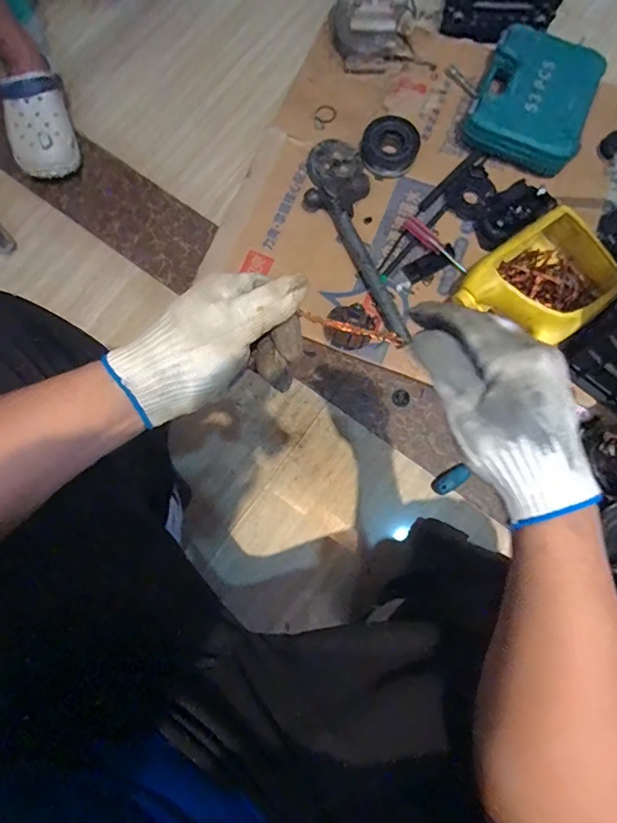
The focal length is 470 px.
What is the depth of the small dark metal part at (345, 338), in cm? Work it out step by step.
Endpoints: (325, 327), (376, 327)
True size ≈ 8.6 cm
Size in pixels = 376 - 325 = 51 px
Distance from the camera = focal length · true size / size in pixels = 470 · 8.6 / 51 = 79.3 cm
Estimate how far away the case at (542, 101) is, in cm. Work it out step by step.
Endpoints: (559, 38), (508, 164)
True size ≈ 25.0 cm
Size in pixels = √((559 - 508)² + (164 - 38)²) = 136 px
Distance from the camera = focal length · true size / size in pixels = 470 · 25.0 / 136 = 86.4 cm
